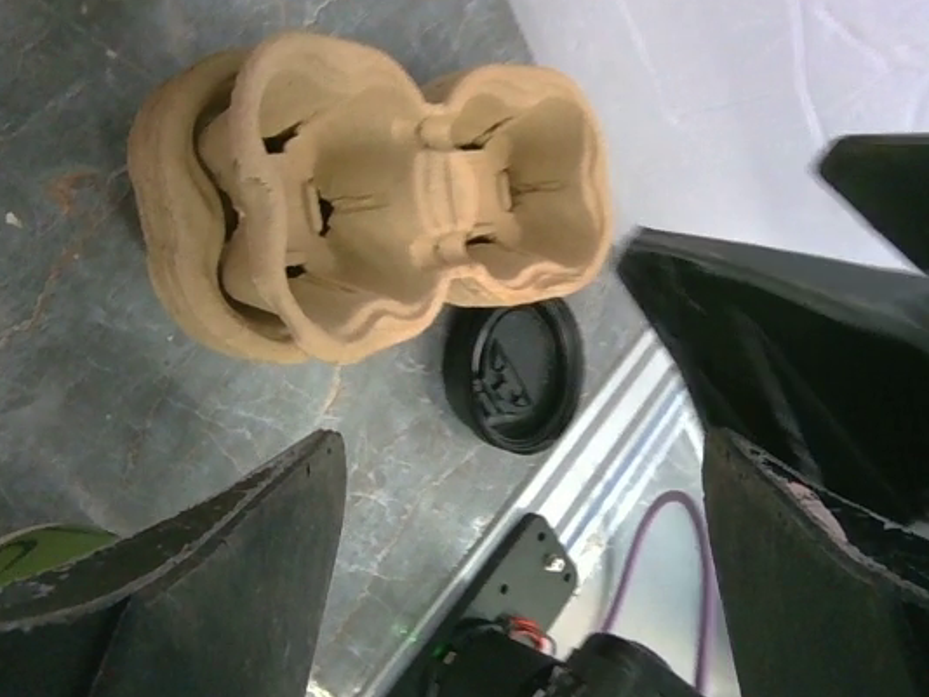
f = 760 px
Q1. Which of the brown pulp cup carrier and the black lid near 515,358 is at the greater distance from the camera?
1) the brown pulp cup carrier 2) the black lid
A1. 2) the black lid

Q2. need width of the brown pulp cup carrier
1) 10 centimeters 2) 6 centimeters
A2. 1) 10 centimeters

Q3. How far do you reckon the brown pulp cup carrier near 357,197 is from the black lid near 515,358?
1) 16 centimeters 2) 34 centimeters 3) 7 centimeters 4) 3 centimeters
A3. 1) 16 centimeters

